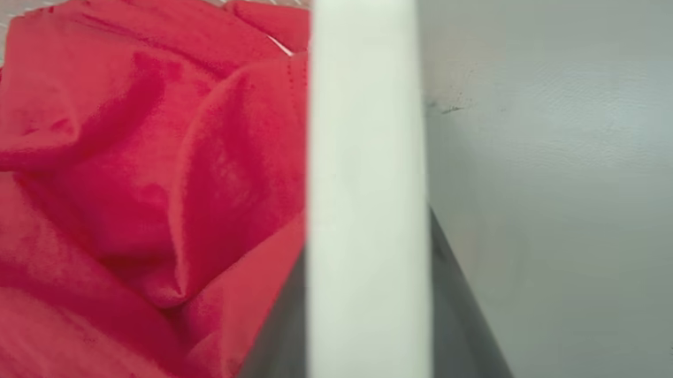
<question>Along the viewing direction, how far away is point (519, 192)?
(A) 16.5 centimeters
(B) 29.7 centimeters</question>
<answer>(B)</answer>
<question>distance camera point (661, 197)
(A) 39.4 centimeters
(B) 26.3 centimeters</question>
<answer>(B)</answer>
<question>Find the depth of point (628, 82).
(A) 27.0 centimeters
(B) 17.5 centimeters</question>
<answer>(A)</answer>
